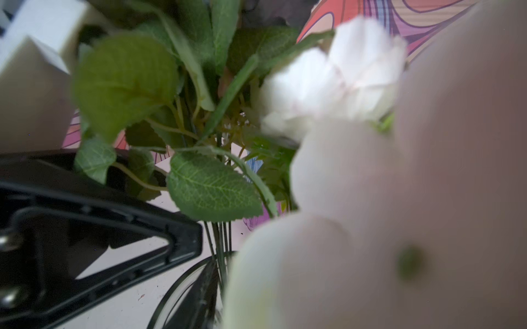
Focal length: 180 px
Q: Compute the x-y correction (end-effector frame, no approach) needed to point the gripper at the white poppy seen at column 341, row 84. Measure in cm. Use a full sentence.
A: 2.7 centimeters to the right and 8.3 centimeters up should do it.
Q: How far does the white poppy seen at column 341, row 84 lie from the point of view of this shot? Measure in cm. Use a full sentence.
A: The camera is 5.4 centimeters from the white poppy seen at column 341, row 84.
